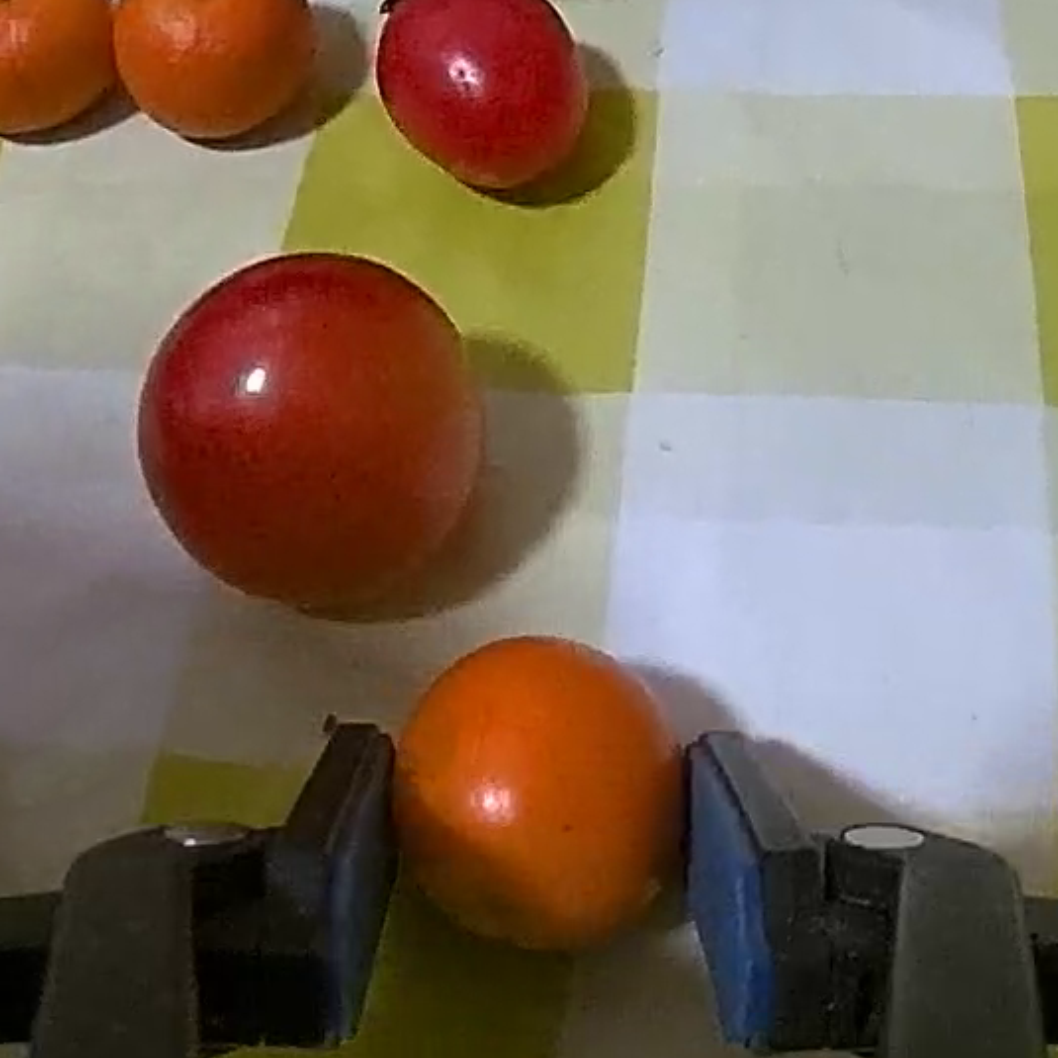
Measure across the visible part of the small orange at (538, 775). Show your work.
Real size ≈ 2.9 cm
Opposite edges: (538, 637), (538, 952)
Apparent size = 952 - 637 = 315 px
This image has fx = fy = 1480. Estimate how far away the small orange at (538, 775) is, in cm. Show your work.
Distance = focal length × real size / apparent size = 1480 × 2.9 / 315 = 13.6 cm
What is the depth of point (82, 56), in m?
0.226
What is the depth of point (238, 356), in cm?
16.4
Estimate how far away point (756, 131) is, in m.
0.220
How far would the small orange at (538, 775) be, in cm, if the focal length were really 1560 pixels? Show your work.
Distance = focal length × real size / apparent size = 1560 × 2.9 / 315 = 14.4 cm
